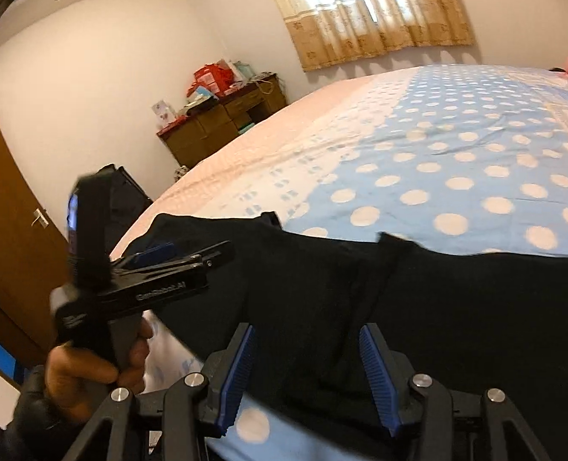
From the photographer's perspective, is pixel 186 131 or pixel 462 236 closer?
pixel 462 236

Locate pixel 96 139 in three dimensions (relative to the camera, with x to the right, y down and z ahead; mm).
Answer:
(-1570, -803, 1689)

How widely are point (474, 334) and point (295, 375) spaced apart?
0.395ft

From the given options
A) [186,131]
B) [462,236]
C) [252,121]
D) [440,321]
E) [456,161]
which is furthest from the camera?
[252,121]

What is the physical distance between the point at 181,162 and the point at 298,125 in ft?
6.160

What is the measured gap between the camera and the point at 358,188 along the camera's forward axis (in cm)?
31.0

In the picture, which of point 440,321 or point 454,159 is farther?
point 454,159

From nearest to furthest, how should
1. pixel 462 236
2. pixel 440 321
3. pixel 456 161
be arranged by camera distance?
1. pixel 440 321
2. pixel 462 236
3. pixel 456 161

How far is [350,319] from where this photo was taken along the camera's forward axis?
170mm

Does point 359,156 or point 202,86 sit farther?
point 202,86

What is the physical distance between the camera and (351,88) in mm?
987

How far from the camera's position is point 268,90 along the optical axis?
91.88 inches

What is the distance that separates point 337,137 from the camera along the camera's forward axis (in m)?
0.492

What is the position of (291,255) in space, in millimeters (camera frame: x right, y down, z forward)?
(7, 23, 243)

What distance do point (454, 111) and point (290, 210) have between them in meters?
0.403

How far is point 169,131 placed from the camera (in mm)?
2010

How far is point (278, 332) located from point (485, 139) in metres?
0.384

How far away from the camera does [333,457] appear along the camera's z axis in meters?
0.112

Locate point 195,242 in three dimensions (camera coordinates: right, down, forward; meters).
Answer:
(-0.120, 0.015, 0.345)

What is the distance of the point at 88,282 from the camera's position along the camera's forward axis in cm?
13.6

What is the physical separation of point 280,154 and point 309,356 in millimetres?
453

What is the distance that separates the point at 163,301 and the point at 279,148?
19.35 inches

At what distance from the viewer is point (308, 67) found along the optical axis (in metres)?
2.165
